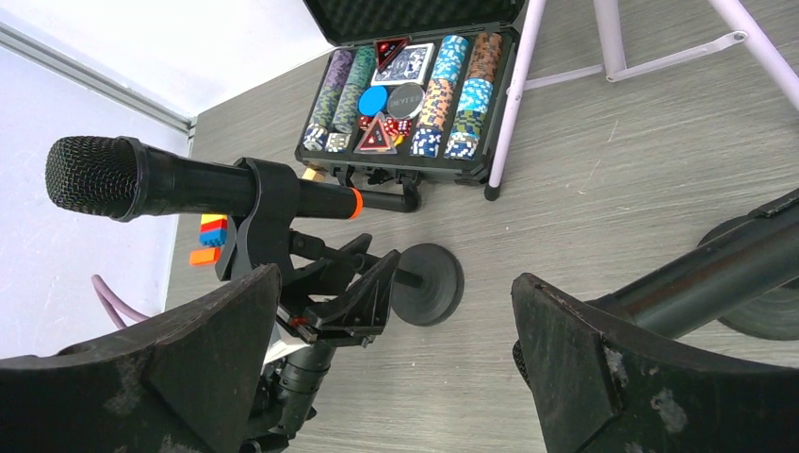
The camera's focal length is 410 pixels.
Is the black microphone inside 30 cm of the manipulator's finger tips?

yes

